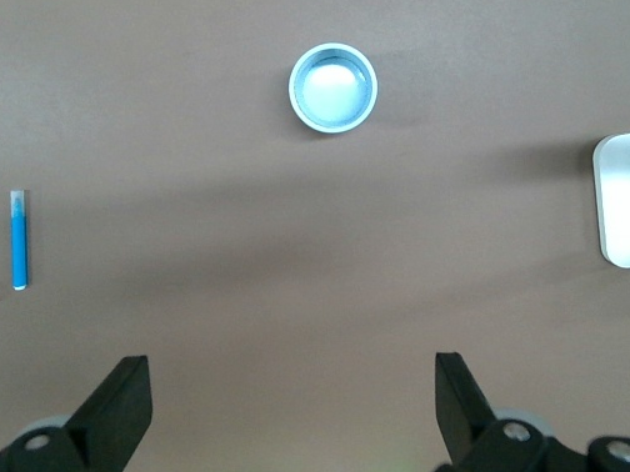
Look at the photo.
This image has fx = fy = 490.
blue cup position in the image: 334,89
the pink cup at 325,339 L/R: No pink cup in view
